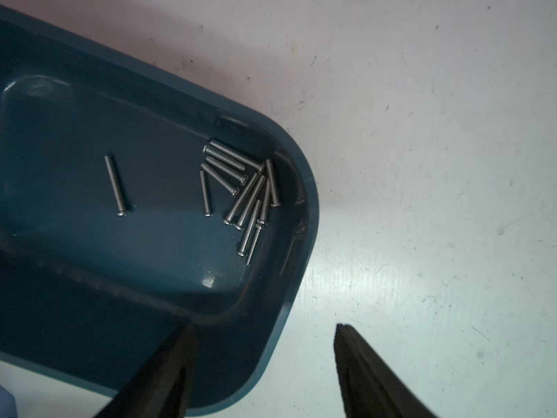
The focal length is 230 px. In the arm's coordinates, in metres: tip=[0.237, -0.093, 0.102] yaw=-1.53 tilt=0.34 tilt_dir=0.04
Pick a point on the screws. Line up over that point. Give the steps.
Screws: pixel (249, 187)
Spot straight below the gripper: (261, 259)
Error right in the picture: about -0.009 m
Error up in the picture: about 0.053 m
Picture right, in the arm's axes = (cos(yaw), sin(yaw)) = (cos(-1.53), sin(-1.53)) = (0.041, -0.999)
Picture up, in the arm's axes = (-sin(yaw), cos(yaw)) = (0.999, 0.041)
Move = error right * picture right + error up * picture up = -0.009 * (0.041, -0.999) + 0.053 * (0.999, 0.041) = (0.053, 0.011) m
Target = tip + move = (0.237, -0.093) + (0.053, 0.011) = (0.290, -0.082) m
Distance to move = sqrt(0.053^2 + 0.011^2) = 0.054 m
Already lined up (within 0.02 m)? 0.054 >= 0.02, so no
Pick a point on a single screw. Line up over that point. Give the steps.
Single screw: pixel (116, 185)
Spot straight below the gripper: (261, 259)
Error right in the picture: about -0.110 m
Error up in the picture: about 0.054 m
Picture right, in the arm's axes = (cos(yaw), sin(yaw)) = (cos(-1.53), sin(-1.53)) = (0.041, -0.999)
Picture up, in the arm's axes = (-sin(yaw), cos(yaw)) = (0.999, 0.041)
Move = error right * picture right + error up * picture up = -0.110 * (0.041, -0.999) + 0.054 * (0.999, 0.041) = (0.049, 0.112) m
Target = tip + move = (0.237, -0.093) + (0.049, 0.112) = (0.286, 0.019) m
Distance to move = sqrt(0.049^2 + 0.112^2) = 0.122 m
Already lined up (within 0.02 m)? 0.122 >= 0.02, so no
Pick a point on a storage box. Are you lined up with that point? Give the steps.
Storage box: pixel (53, 181)
Spot straight below the gripper: (261, 259)
Error right in the picture: about -0.160 m
Error up in the picture: about 0.058 m
Picture right, in the arm's axes = (cos(yaw), sin(yaw)) = (cos(-1.53), sin(-1.53)) = (0.041, -0.999)
Picture up, in the arm's axes = (-sin(yaw), cos(yaw)) = (0.999, 0.041)
Move = error right * picture right + error up * picture up = -0.160 * (0.041, -0.999) + 0.058 * (0.999, 0.041) = (0.051, 0.162) m
Target = tip + move = (0.237, -0.093) + (0.051, 0.162) = (0.288, 0.069) m
Distance to move = sqrt(0.051^2 + 0.162^2) = 0.170 m
Lined up (within 0.02 m)? 0.170 >= 0.02, so no
